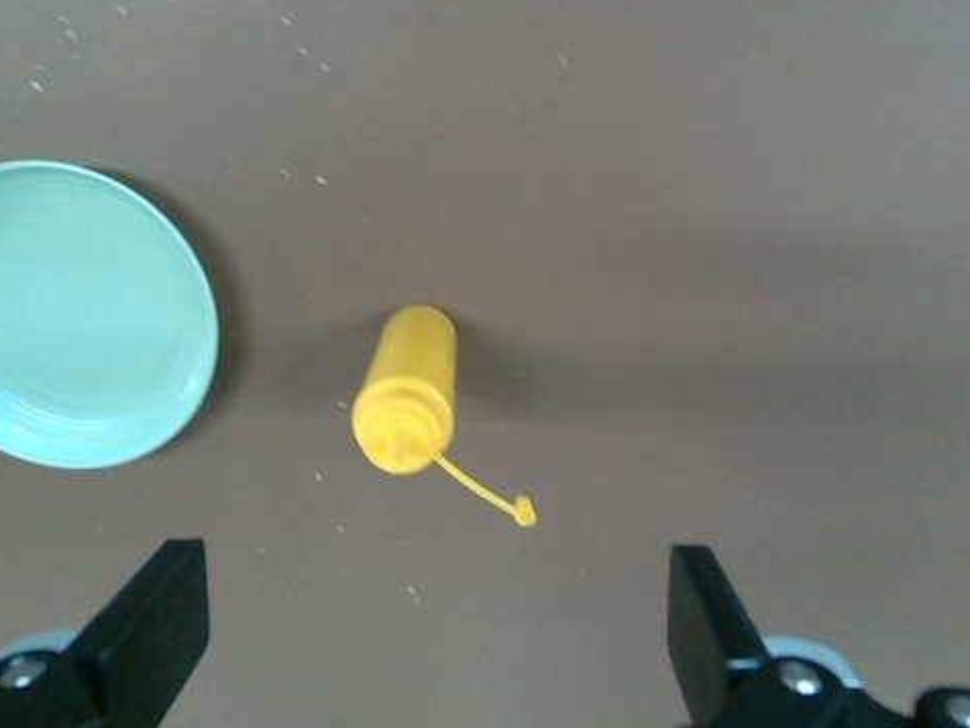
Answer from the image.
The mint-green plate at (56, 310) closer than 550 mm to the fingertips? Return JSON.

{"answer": true}

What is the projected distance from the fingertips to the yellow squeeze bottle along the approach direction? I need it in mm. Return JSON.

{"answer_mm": 202}

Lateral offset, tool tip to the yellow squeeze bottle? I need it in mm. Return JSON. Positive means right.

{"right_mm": -31}

